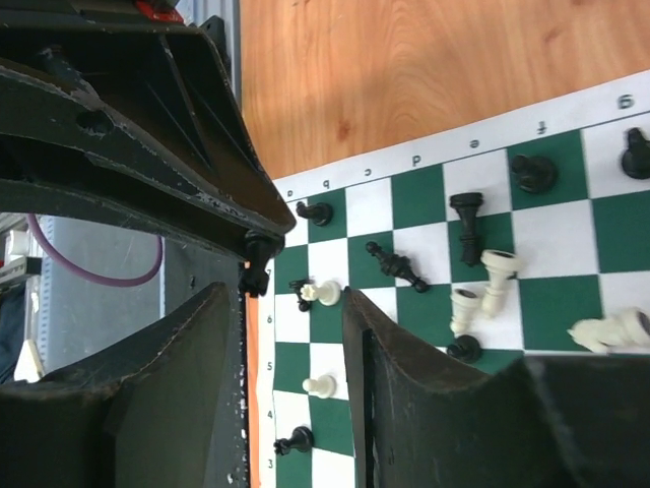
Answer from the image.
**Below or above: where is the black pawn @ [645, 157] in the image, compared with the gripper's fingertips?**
Above.

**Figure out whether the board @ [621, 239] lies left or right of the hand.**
Right.

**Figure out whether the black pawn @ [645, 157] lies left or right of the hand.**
Right.

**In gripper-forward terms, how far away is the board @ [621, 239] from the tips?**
5.0 cm.

